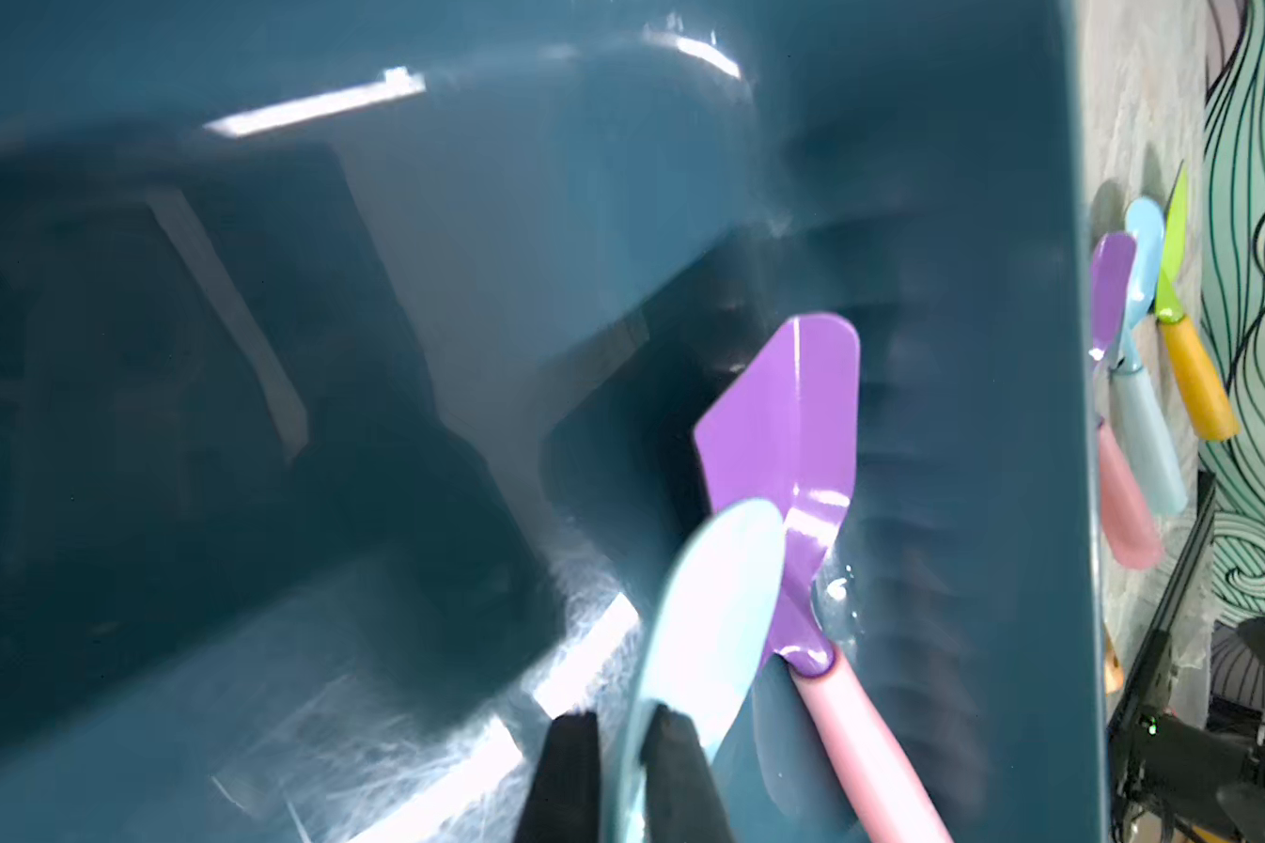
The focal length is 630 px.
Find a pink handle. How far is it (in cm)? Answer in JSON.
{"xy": [881, 783], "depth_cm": 19.7}
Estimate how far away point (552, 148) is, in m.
0.121
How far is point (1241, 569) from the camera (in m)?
0.669
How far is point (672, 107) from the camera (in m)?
0.137
